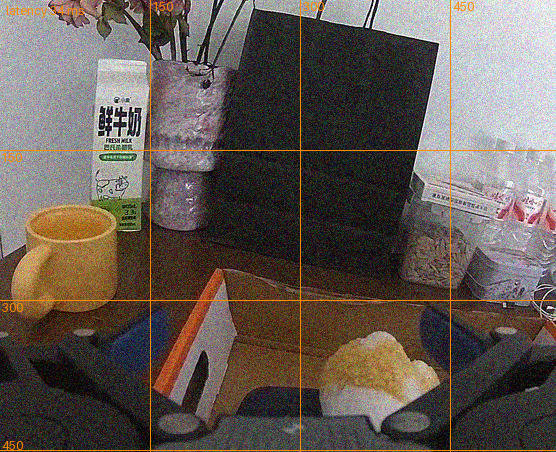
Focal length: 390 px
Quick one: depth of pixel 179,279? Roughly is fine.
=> It's about 44 cm away.
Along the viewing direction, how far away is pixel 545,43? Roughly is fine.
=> 49 cm.
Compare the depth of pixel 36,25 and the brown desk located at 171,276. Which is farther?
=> Pixel 36,25 is farther.
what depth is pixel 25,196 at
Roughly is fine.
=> I'd say 72 cm.
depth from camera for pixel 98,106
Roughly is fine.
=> 45 cm from the camera.
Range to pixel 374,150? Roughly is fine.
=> 49 cm or so.
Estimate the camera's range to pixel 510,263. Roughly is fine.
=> Its depth is about 49 cm.
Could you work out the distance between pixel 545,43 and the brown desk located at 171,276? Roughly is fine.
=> 68 cm or so.
